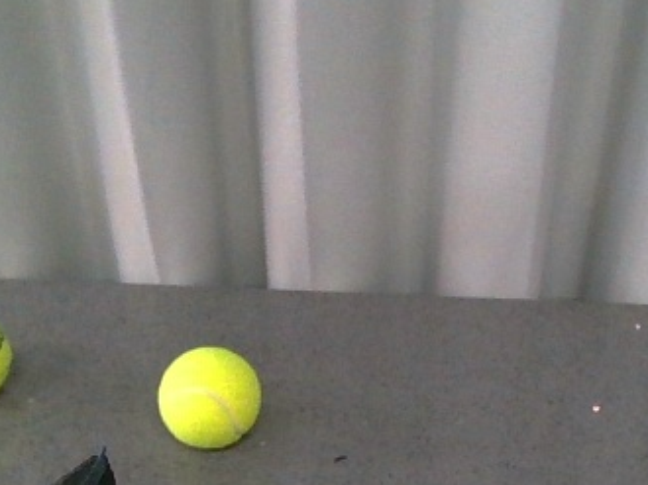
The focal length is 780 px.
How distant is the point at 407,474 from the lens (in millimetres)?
496

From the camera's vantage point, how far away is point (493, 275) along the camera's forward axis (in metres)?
0.704

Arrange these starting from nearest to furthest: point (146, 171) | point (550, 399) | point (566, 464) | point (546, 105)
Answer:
point (566, 464), point (550, 399), point (546, 105), point (146, 171)

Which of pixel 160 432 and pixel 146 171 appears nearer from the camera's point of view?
pixel 160 432

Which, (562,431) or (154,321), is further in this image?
(154,321)

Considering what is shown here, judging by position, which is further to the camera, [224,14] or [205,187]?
[205,187]

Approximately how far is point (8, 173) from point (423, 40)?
14.86 inches

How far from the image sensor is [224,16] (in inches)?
25.32

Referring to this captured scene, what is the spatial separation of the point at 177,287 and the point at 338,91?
0.236 m

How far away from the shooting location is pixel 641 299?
704mm

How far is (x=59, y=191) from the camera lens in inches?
28.95

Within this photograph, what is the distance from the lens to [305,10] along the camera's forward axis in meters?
0.601

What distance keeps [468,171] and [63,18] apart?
1.148 feet

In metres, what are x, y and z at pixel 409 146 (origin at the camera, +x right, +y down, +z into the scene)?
(0.074, -0.081, 0.675)

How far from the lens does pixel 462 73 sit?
2.068 ft

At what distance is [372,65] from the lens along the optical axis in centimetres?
63.6

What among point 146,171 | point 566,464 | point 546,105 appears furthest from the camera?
point 146,171

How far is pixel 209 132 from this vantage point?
68.7 centimetres

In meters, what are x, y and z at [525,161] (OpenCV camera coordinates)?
(0.168, -0.067, 0.650)

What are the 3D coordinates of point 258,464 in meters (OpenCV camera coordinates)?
(-0.043, 0.146, 0.508)

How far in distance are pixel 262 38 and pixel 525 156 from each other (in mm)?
232

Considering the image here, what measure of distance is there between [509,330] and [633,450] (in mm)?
169

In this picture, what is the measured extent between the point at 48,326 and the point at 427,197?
342 mm
